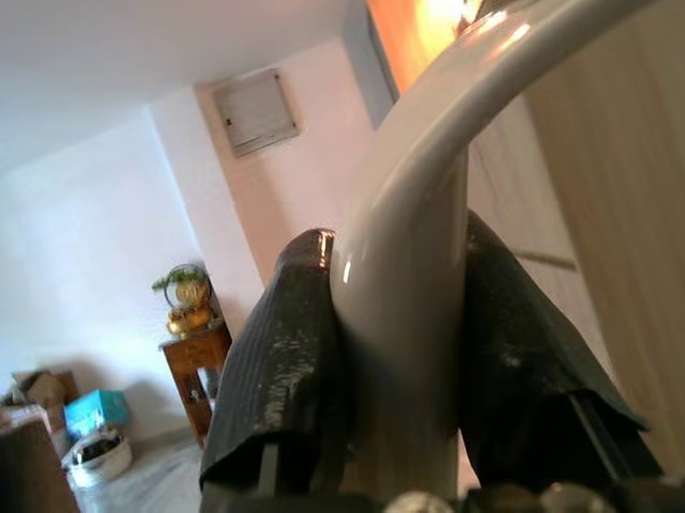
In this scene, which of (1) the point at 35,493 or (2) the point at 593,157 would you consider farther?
(1) the point at 35,493

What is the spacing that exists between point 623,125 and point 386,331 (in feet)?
2.716

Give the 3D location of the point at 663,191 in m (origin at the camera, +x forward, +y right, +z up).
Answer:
(0.725, 0.539, 0.095)

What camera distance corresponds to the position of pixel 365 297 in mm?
62

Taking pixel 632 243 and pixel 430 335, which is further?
pixel 632 243

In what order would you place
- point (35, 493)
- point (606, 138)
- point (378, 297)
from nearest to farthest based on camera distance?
point (378, 297) → point (606, 138) → point (35, 493)

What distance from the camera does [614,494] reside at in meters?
0.071

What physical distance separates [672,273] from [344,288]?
87.7 centimetres

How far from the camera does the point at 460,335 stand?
6.4cm

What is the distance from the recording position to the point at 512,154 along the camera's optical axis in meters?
0.864

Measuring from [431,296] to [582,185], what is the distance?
30.99 inches

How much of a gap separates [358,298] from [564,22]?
0.221ft

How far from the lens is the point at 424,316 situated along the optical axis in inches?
2.43

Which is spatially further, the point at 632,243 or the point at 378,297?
the point at 632,243

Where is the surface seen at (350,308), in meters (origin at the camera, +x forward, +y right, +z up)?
(0.063, 0.001, -0.009)

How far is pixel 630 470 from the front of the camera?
0.240 feet

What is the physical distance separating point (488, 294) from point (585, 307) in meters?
0.834

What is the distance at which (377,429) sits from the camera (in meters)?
0.069

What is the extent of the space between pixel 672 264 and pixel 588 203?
0.178m

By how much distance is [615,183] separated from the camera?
0.728 metres

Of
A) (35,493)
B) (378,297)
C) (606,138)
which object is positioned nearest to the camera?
(378,297)

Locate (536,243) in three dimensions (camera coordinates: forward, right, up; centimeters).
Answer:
(93.1, 41.8, 1.1)

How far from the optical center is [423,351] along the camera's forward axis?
0.064 meters
